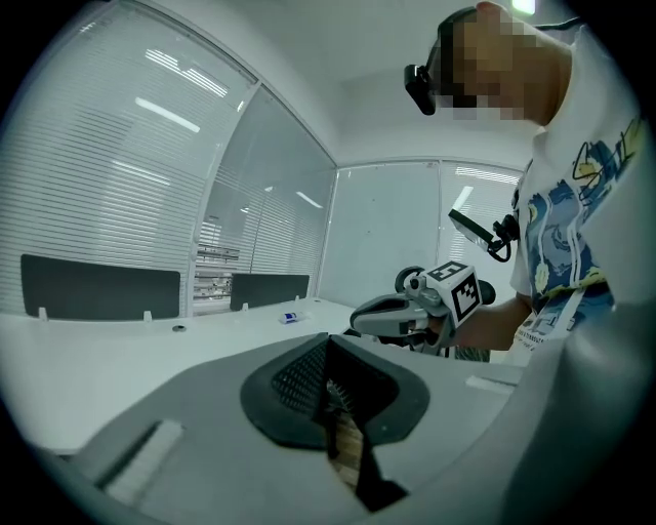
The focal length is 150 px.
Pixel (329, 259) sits one hundred sixty-four centimetres from the camera.
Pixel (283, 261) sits one hundred twenty-three centimetres from the camera.
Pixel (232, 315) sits eighty-two centimetres from the camera.
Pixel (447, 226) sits one hundred thirteen centimetres from the camera.
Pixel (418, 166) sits one hundred twenty-five centimetres from the camera.
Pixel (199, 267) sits seventy centimetres from the camera.
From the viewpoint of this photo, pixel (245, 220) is ninety-one centimetres away.
